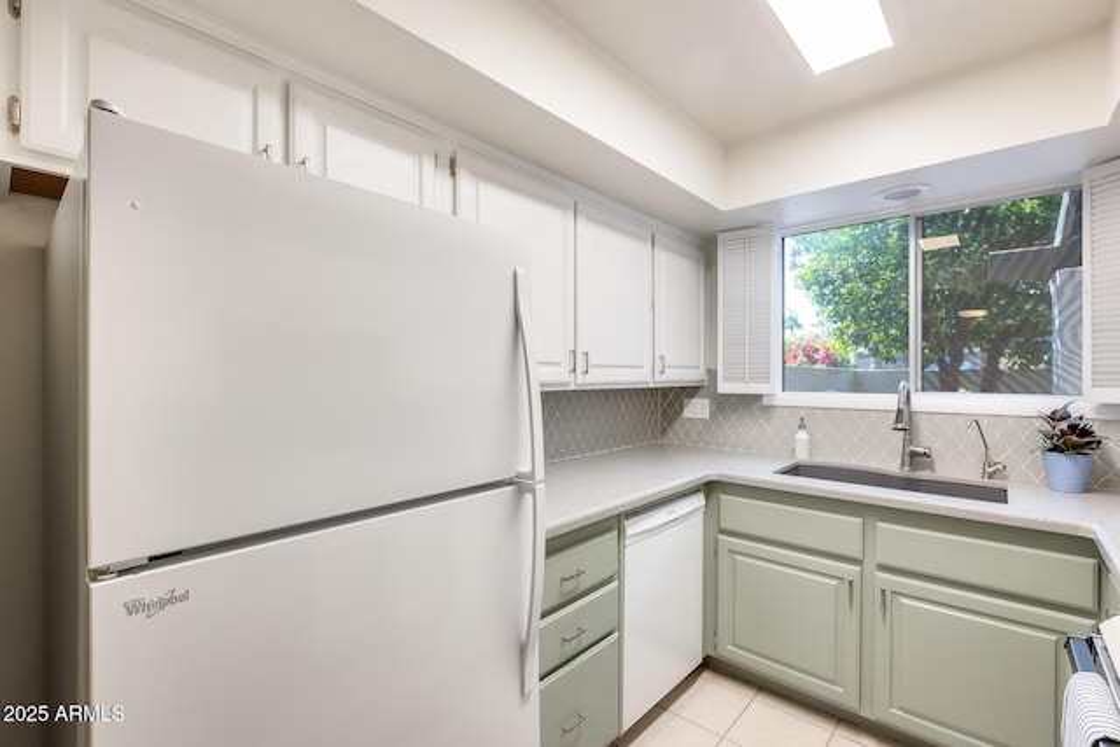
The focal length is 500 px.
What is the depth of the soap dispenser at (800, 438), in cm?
250.4
